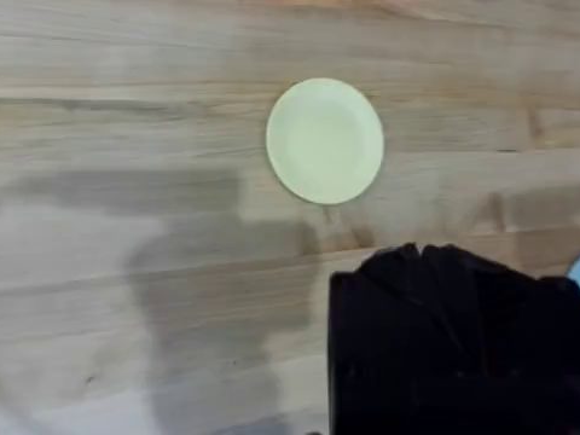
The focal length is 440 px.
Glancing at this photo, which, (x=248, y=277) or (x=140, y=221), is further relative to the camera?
(x=248, y=277)

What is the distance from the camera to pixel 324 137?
40.8 cm

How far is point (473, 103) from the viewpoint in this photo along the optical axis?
461 mm

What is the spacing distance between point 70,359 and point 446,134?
1.300 ft

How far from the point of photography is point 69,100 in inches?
13.83

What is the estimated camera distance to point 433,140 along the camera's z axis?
445mm

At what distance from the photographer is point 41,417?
1.102 ft

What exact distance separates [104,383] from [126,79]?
24.0cm

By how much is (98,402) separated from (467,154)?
0.41 m

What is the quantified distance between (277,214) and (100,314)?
162 mm

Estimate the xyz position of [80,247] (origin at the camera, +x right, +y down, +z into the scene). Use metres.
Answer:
(-0.160, 0.023, 0.348)

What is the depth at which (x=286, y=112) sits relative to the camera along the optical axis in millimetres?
399

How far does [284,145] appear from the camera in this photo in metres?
0.40

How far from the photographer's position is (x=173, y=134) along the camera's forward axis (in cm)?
37.2

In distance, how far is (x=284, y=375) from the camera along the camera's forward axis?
1.286 feet

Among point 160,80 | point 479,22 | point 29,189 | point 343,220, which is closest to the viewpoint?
point 29,189

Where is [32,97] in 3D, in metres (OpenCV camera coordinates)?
(-0.192, -0.090, 0.344)

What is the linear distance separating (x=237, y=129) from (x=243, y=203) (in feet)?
0.21

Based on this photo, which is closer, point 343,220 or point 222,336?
point 222,336

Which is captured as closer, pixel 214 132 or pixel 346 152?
pixel 214 132

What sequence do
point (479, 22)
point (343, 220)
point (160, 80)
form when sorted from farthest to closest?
point (479, 22), point (343, 220), point (160, 80)

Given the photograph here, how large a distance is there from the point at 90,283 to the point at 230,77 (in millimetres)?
203

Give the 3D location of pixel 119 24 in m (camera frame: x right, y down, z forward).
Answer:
(-0.136, -0.154, 0.364)
